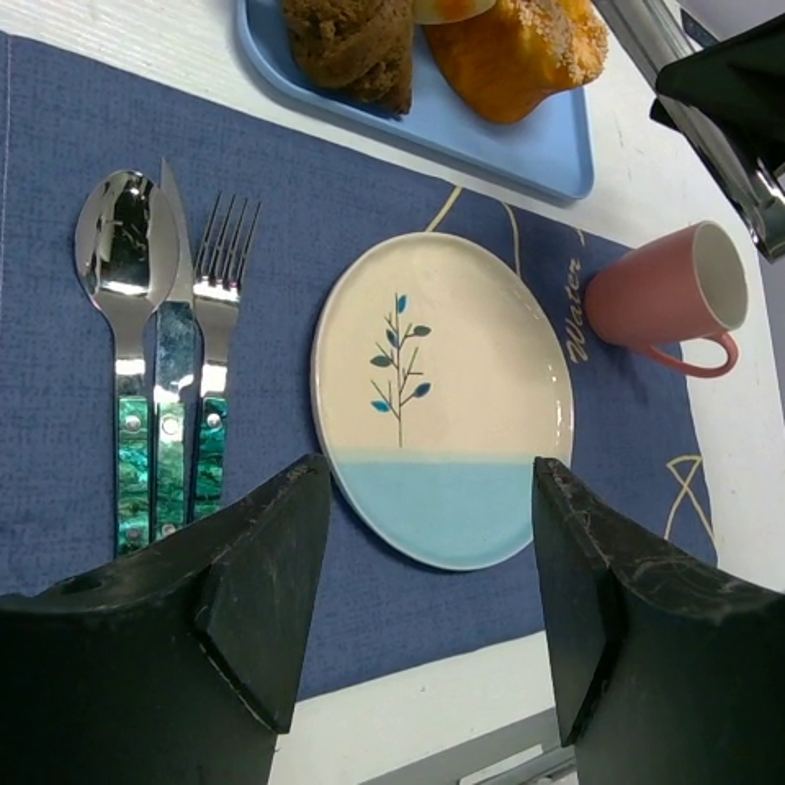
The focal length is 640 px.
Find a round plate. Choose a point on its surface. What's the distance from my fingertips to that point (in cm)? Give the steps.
Where the fingertips would meet: pixel (428, 471), depth ≈ 14.9 cm
Round plate: pixel (440, 376), depth ≈ 39.7 cm
Forward = object depth − fingertip depth = 39.7 − 14.9 = 24.8 cm
Right of the fingertips ≈ -0.2 cm
Down from the fingertips ≈ -3.0 cm
Distance = √(forward² + right² + down²) = √(24.8² + (-0.2)² + (-3.0)²) = 25.0 cm
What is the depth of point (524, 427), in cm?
43.9
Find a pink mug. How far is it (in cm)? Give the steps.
Location: (672, 290)
Edge pixels: (607, 341), (745, 284)
Apparent span = √((745 − 607)² + (341 − 284)²) = 149 px
True span ≈ 11.0 cm
Distance from the camera = focal length × true span ÷ apparent span = 640 × 11.0 ÷ 149 = 47.2 cm
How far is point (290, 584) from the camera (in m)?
0.112
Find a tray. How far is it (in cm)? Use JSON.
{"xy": [542, 154], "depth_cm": 51.2}
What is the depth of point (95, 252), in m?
0.270
